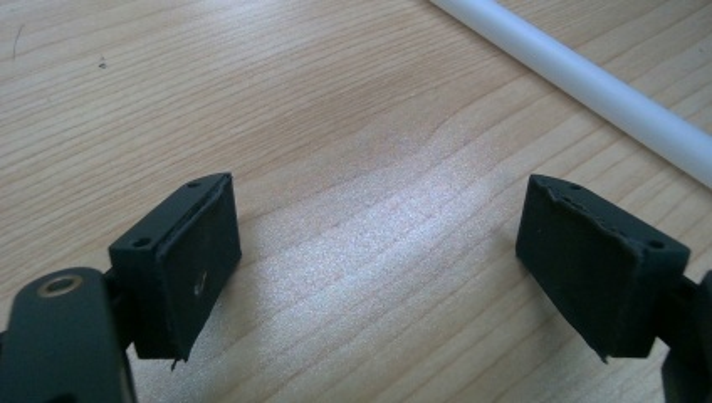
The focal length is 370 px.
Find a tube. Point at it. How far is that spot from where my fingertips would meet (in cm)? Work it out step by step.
Where the fingertips would meet: pixel (372, 185), depth ≈ 10.8 cm
Tube: pixel (586, 79), depth ≈ 12.3 cm
Forward = object depth - fingertip depth = 12.3 - 10.8 = 1.5 cm
Right of the fingertips ≈ 7.4 cm
Down from the fingertips ≈ -3.7 cm
Straight-line distance = √(forward² + right² + down²) = √(1.5² + 7.4² + (-3.7)²) = 8.4 cm
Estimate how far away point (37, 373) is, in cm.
4.4
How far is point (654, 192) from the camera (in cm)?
11.2
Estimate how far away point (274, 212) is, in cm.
10.7
